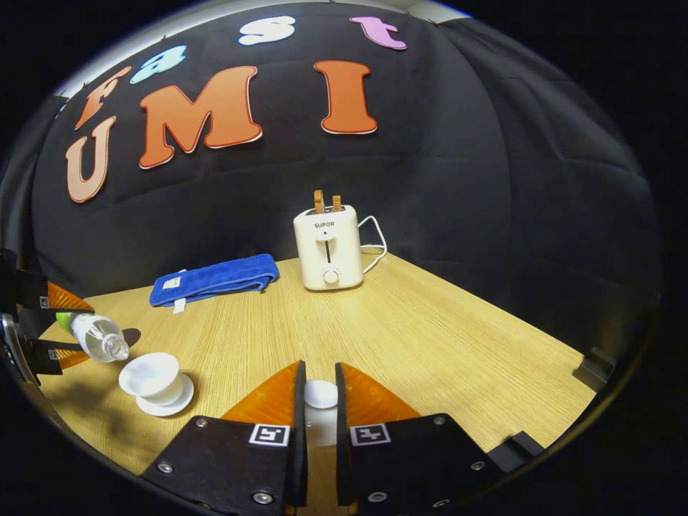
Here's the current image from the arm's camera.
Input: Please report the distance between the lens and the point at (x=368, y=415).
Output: ~3.1 inches
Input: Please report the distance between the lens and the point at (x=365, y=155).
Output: ~24.6 inches
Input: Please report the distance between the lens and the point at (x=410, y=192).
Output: ~27.8 inches
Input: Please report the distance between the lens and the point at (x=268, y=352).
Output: ~10.8 inches
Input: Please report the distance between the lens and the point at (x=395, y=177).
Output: ~26.6 inches
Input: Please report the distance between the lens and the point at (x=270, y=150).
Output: ~21.6 inches
